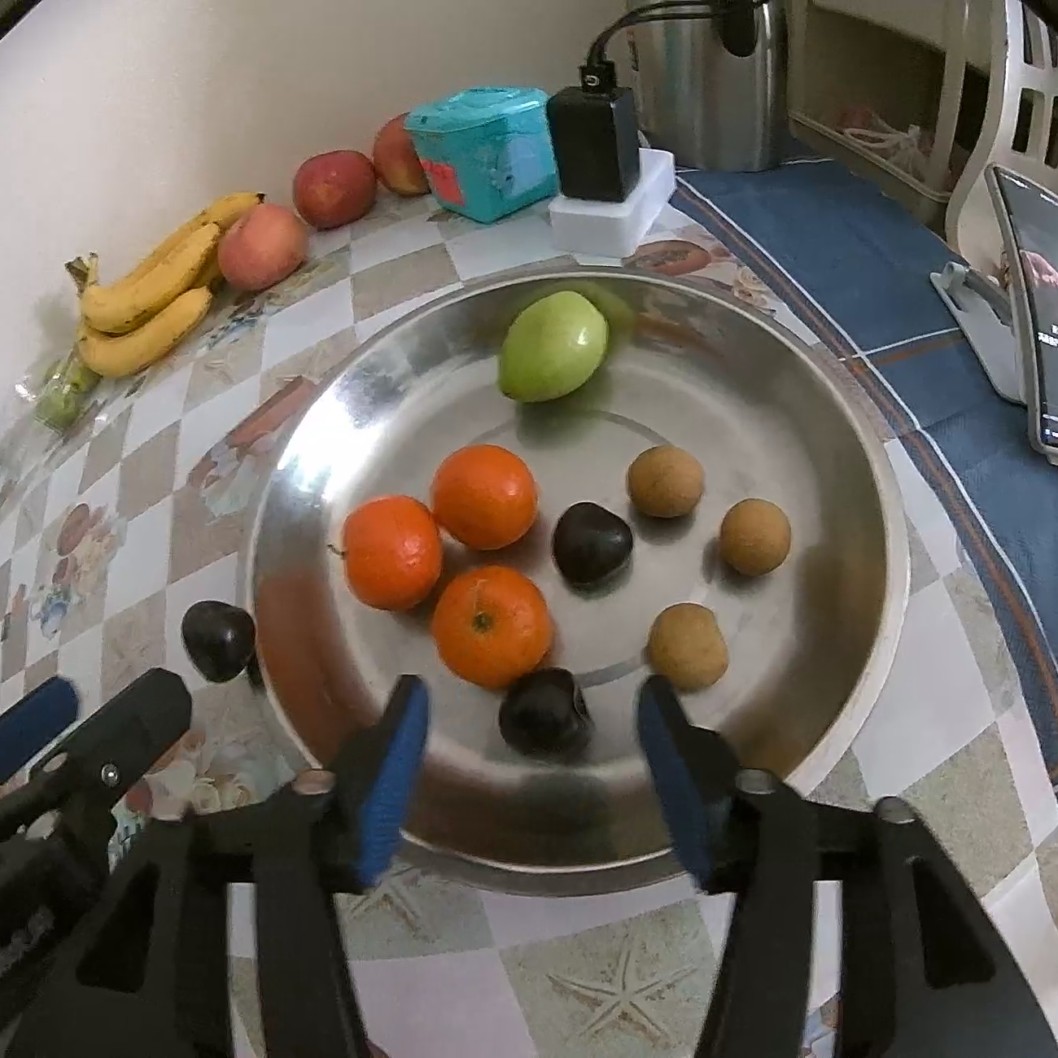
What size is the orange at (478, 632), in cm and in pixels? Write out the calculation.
Real span: about 3.6 cm
Edge pixels: (440, 656), (541, 594)
Span in pixels = sqrt((541 - 440)^2 + (656 - 594)^2) = 119 px
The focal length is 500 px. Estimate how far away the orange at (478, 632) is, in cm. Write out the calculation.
Distance = focal length * real span / span in pixels = 500 * 3.6 / 119 = 15.1 cm
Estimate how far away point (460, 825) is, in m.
0.130
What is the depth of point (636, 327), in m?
0.199
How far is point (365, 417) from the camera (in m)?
0.206
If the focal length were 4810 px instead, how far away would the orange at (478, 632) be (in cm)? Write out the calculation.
Distance = focal length * real span / span in pixels = 4810 * 3.6 / 119 = 145.5 cm
